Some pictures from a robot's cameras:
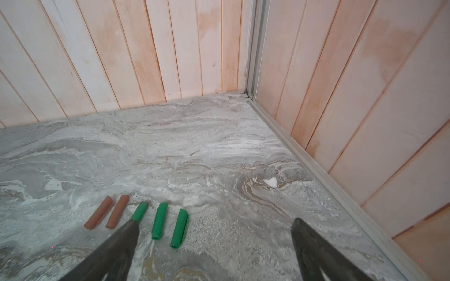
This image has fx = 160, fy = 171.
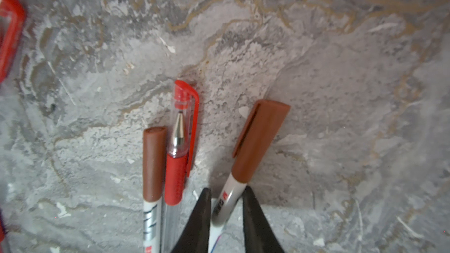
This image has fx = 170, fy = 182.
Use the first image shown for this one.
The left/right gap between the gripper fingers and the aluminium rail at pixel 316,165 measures 18.9 cm right.
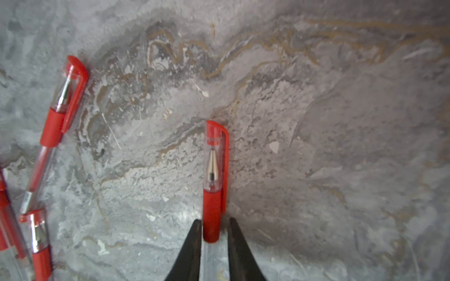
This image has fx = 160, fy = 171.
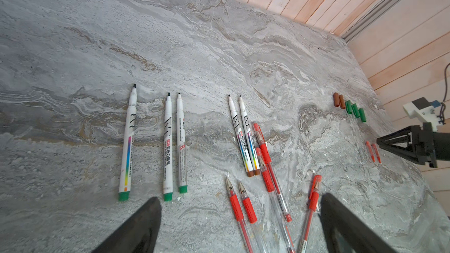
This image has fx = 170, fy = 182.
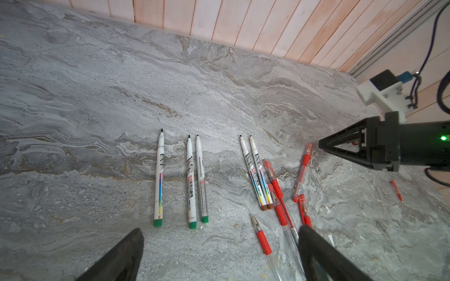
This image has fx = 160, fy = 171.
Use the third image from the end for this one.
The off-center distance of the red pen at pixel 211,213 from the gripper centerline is 0.3 cm left.
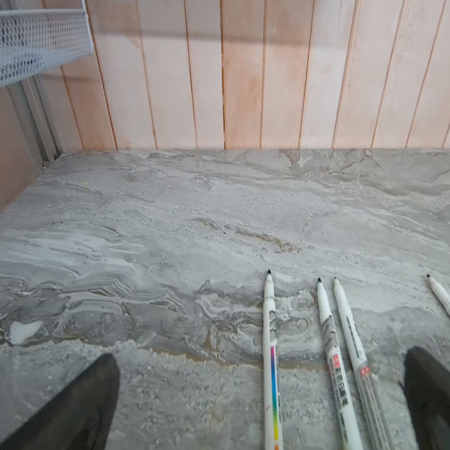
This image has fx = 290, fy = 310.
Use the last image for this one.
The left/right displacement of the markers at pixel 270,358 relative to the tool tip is 0.6 cm right.
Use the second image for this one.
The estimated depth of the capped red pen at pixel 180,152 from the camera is 8.9 cm.
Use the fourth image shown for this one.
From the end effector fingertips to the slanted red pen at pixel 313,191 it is 25.7 cm.
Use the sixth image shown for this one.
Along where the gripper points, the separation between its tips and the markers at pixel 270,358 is 6.3 cm.
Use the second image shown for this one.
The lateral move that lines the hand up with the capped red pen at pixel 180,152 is 2.6 cm left.
